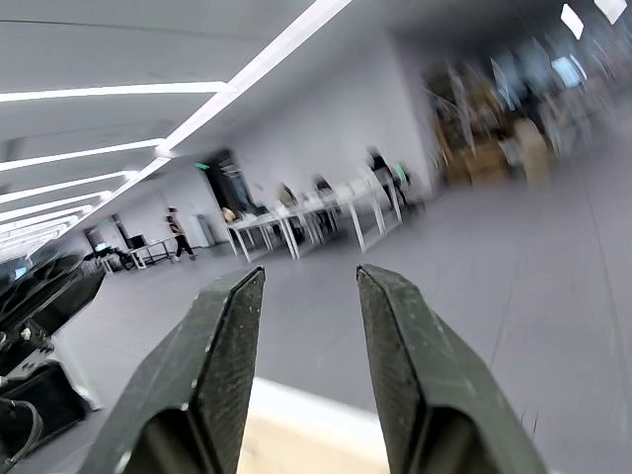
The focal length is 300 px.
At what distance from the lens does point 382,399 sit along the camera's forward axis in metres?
0.072

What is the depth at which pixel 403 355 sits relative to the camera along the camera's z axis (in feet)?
0.193

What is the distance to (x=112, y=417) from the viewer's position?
0.174ft

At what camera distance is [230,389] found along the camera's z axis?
0.216ft

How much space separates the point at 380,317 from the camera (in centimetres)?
7.2

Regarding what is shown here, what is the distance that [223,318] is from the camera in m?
0.065

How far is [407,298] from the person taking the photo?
69 millimetres

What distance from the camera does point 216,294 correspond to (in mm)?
71

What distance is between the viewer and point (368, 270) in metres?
0.084
